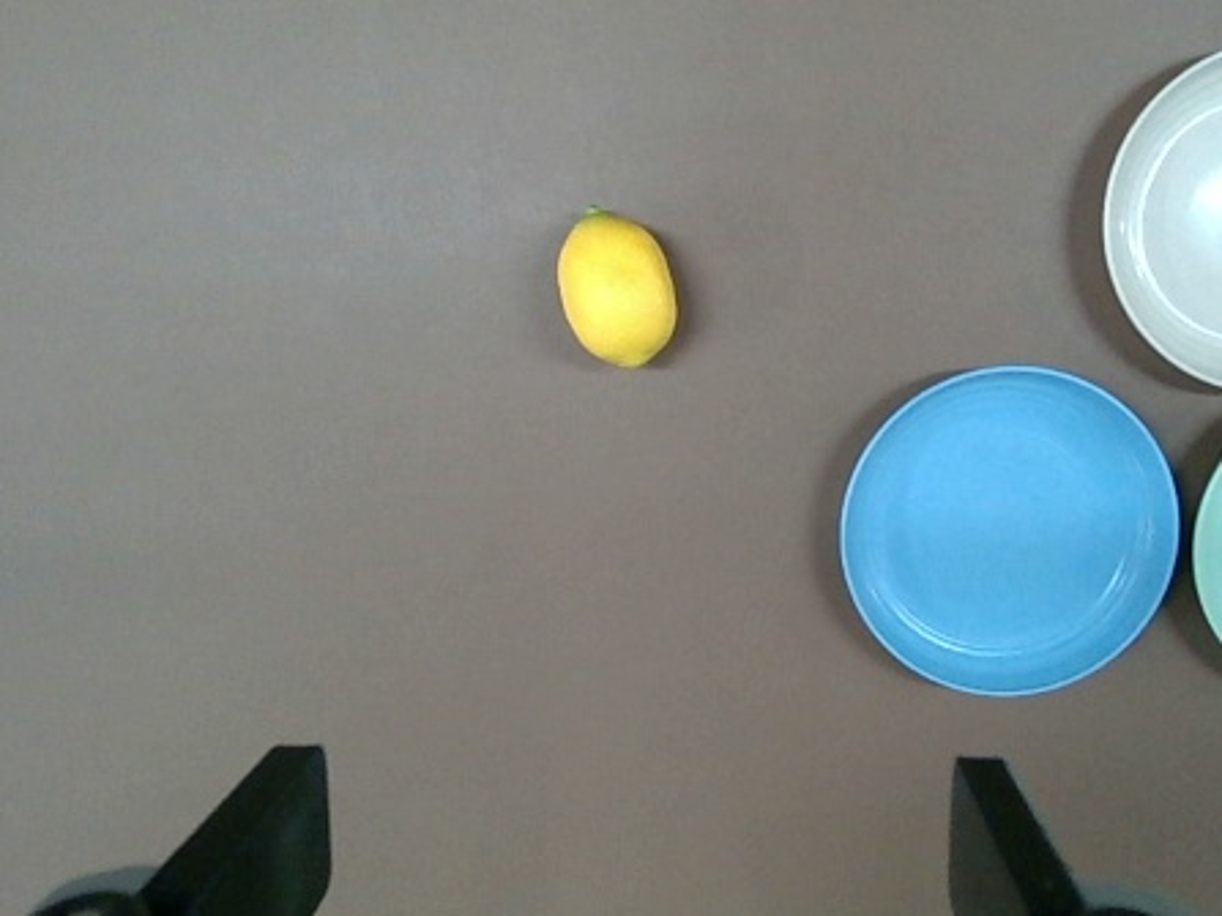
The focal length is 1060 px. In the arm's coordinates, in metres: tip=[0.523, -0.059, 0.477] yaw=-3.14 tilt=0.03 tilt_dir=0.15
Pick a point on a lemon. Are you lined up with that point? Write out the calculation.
Lemon: pixel (619, 288)
Going straight down, the gripper lands at: (719, 436)
Error right in the picture ≈ -0.051 m
Error up in the picture ≈ 0.089 m
Picture right, in the arm's axes = (cos(yaw), sin(yaw)) = (cos(-3.14), sin(-3.14)) = (-1.000, -0.002)
Picture up, in the arm's axes = (-sin(yaw), cos(yaw)) = (0.002, -1.000)
Move = error right × picture right + error up × picture up = -0.051 × (-1.000, -0.002) + 0.089 × (0.002, -1.000) = (0.051, -0.089) m
New position = tip + move = (0.523, -0.059) + (0.051, -0.089) = (0.574, -0.148) m
Distance to move = √(0.051² + (-0.089)²) = 0.103 m
Lined up (within 0.02 m)? 0.103 ≥ 0.02, so no
